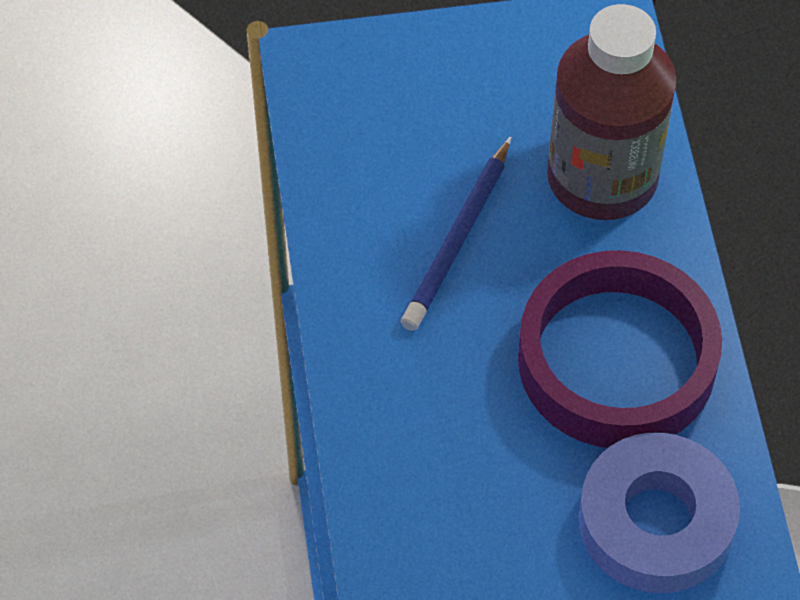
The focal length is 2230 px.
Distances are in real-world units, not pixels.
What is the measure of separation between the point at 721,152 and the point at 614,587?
172.8 cm

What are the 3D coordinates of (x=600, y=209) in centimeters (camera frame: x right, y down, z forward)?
(9.8, -4.4, 109.3)

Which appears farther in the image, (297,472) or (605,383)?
(297,472)

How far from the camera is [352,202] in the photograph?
1.106 meters

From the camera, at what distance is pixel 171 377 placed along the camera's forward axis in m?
1.658

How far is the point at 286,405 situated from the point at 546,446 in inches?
19.38

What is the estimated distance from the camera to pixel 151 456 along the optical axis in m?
1.624

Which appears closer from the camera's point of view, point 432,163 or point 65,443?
point 432,163

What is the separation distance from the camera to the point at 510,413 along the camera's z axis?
3.431 feet

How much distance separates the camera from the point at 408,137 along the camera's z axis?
112.6 centimetres

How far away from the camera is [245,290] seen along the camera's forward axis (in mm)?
1696

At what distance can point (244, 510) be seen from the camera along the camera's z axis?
1602 millimetres

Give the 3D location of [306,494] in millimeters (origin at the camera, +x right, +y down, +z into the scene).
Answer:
(-67, 139, 1595)

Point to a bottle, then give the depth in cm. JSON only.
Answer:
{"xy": [611, 116], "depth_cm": 103.0}

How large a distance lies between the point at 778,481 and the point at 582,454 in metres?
1.462

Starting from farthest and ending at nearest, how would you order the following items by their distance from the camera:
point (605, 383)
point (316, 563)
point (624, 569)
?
point (316, 563)
point (605, 383)
point (624, 569)

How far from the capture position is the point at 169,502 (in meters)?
1.606

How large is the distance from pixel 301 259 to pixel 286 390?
0.408 meters
